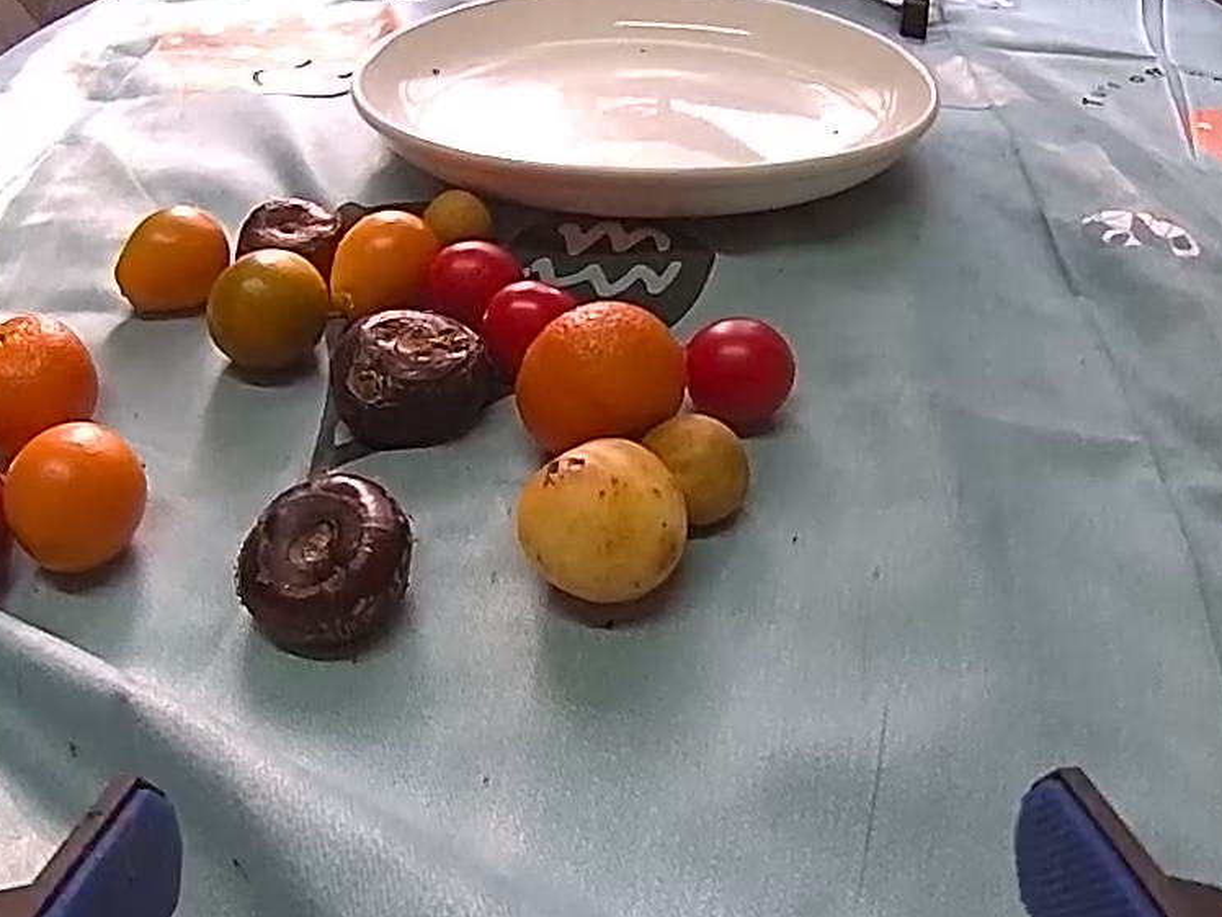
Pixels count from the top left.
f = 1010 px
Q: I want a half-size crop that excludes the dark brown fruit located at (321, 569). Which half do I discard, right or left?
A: Left.
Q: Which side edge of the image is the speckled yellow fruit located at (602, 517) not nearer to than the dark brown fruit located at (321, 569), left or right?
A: Left.
